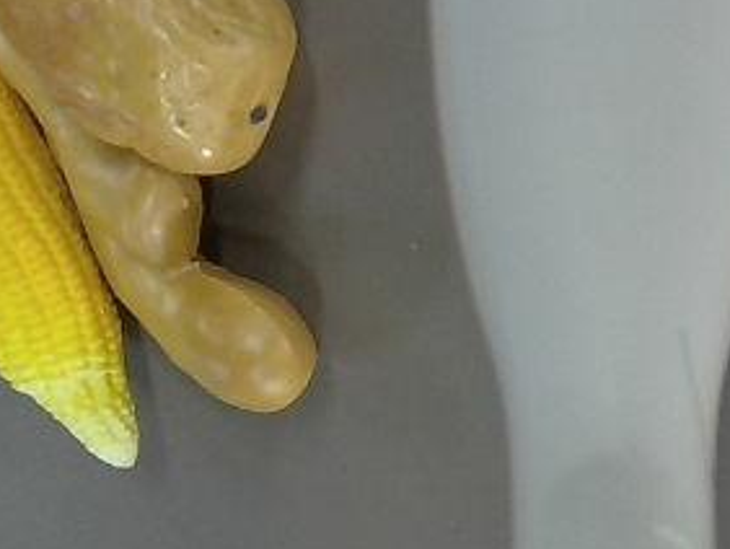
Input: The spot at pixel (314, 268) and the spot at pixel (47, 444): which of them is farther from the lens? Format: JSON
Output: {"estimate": "spot at pixel (47, 444)"}
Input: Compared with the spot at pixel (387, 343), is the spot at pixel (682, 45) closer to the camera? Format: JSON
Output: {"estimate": true}
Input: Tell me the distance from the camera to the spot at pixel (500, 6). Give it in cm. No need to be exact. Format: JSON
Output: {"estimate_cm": 14}
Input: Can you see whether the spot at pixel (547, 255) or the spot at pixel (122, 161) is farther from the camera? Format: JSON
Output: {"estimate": "spot at pixel (122, 161)"}
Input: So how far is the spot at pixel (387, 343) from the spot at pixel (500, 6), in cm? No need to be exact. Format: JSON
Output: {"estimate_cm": 22}
